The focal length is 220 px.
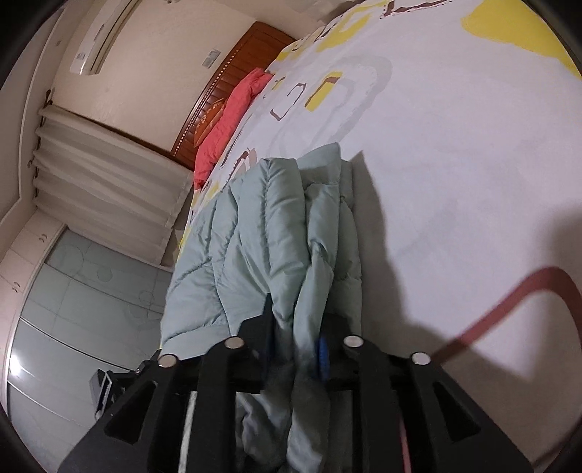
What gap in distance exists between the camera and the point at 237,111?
1.086 metres

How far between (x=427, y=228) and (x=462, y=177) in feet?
0.112

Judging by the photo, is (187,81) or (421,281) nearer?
(421,281)

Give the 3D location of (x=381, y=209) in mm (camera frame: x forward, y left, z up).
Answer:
(129, -53, 22)

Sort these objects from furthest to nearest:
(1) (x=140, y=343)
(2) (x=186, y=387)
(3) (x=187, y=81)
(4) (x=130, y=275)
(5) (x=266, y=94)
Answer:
1. (4) (x=130, y=275)
2. (1) (x=140, y=343)
3. (3) (x=187, y=81)
4. (5) (x=266, y=94)
5. (2) (x=186, y=387)

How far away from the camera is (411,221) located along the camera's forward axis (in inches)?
4.27

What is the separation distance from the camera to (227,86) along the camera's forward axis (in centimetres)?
135.2

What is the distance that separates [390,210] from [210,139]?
142.9cm

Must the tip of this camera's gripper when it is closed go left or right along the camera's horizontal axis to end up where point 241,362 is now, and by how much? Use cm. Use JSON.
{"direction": "left", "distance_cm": 2.0}

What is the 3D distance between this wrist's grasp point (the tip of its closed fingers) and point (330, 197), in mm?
68

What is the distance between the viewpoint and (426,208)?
103 mm

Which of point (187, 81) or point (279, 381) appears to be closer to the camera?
point (279, 381)

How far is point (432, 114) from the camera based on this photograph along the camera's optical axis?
0.363ft

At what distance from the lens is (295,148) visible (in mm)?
277

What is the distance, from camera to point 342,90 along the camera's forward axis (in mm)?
226

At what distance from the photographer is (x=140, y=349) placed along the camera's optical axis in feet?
5.433

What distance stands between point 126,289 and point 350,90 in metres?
2.701

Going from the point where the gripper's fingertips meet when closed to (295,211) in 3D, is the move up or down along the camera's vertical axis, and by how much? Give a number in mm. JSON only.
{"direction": "up", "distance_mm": 55}

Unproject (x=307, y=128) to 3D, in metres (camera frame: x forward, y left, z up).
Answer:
(0.268, -0.017, 0.153)

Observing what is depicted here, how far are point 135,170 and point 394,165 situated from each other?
86.59 inches

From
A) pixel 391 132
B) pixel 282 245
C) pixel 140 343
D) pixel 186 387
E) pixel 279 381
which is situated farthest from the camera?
pixel 140 343

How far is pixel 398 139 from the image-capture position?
0.433 ft

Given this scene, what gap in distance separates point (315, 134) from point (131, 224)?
2.435 metres

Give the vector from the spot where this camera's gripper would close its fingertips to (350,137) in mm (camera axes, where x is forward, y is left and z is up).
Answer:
(50, -49, 133)

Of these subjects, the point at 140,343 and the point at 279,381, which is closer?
the point at 279,381

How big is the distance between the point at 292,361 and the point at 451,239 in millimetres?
92

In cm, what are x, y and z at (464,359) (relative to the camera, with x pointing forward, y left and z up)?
(6.2, -6.8, -4.6)
